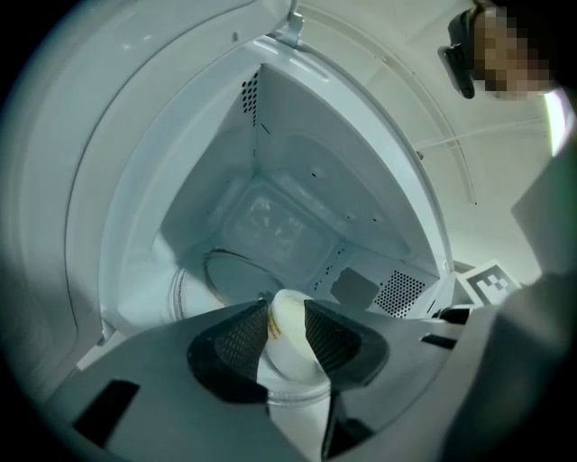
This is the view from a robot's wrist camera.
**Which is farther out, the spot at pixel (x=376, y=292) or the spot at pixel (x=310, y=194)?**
That's the spot at pixel (x=310, y=194).

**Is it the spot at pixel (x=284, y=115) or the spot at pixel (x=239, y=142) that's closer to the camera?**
The closer one is the spot at pixel (x=284, y=115).

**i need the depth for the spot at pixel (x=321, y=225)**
I'd say 0.336 metres.

